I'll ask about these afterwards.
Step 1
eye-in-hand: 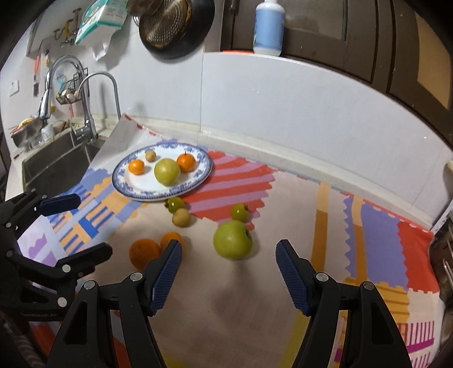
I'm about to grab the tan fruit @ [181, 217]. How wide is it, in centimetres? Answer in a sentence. Edge to edge, the tan fruit @ [181, 217] spans 2.8 cm.
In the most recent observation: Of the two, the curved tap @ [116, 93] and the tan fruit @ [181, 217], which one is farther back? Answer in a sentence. Looking at the curved tap @ [116, 93] and the tan fruit @ [181, 217], the one further back is the curved tap.
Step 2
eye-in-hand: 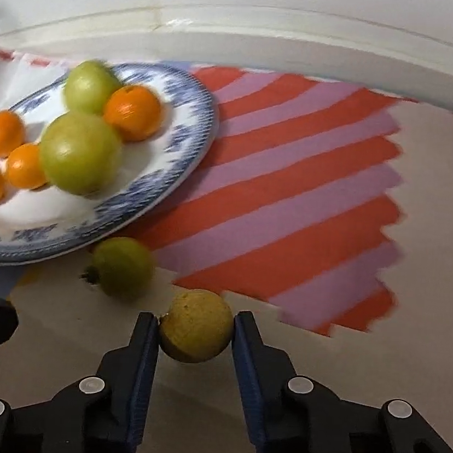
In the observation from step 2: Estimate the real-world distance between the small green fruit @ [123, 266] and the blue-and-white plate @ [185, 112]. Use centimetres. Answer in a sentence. The direct distance between the small green fruit @ [123, 266] and the blue-and-white plate @ [185, 112] works out to 13.0 cm.
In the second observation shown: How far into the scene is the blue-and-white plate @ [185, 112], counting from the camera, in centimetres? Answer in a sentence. The range from the camera to the blue-and-white plate @ [185, 112] is 22.4 cm.
